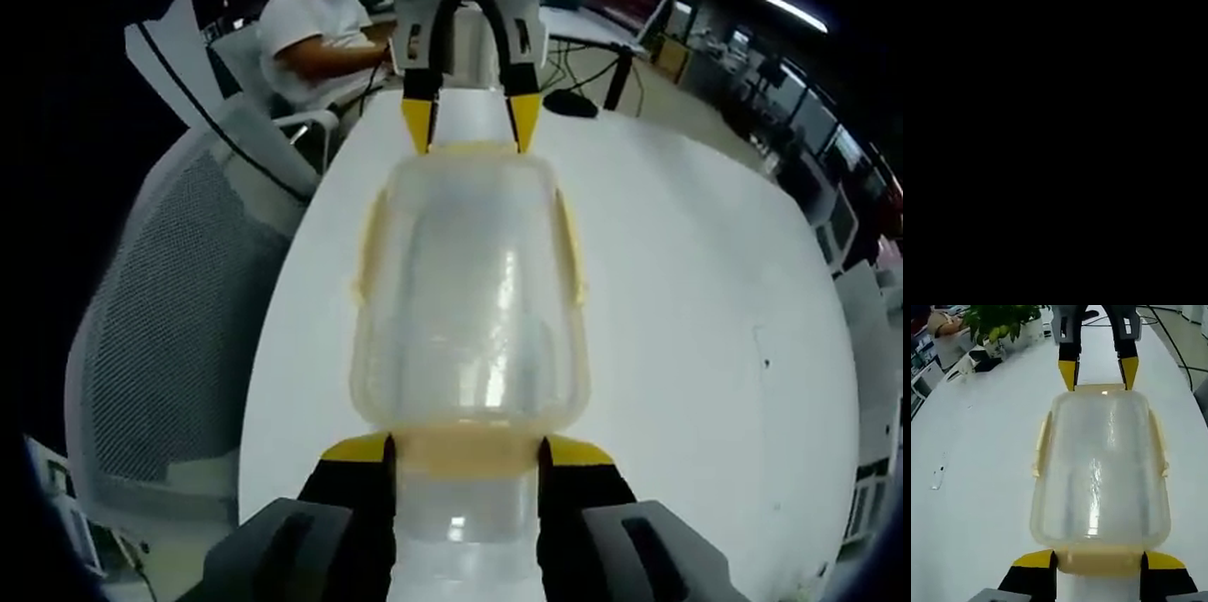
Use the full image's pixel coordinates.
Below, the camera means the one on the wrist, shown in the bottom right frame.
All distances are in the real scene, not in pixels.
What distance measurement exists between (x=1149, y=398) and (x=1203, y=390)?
0.434ft

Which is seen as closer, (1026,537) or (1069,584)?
(1069,584)

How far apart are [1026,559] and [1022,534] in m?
0.160

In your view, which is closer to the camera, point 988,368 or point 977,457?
point 977,457

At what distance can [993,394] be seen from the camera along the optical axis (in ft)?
1.565

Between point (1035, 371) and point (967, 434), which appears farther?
point (1035, 371)

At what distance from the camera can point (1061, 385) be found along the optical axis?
401 mm

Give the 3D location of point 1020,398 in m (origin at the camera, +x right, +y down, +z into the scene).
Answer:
(-0.102, -0.136, 0.419)

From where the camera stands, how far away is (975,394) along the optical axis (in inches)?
20.57

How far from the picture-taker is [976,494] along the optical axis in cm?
30.1

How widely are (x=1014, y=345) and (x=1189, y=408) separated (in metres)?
0.676

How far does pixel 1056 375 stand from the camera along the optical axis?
435mm

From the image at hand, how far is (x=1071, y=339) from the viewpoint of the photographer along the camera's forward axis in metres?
0.171

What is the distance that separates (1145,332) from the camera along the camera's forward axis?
1.720ft

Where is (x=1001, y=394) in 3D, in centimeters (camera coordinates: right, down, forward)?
(-16.8, -16.6, 46.2)

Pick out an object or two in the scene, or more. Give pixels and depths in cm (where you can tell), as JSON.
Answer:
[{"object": "white table", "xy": [960, 481], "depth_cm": 33.3}, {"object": "potted plant", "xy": [1002, 309]}, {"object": "clear plastic food container", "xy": [1100, 472]}]

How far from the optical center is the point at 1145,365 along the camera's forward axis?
0.383 meters

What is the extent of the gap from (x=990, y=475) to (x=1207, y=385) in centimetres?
47.3
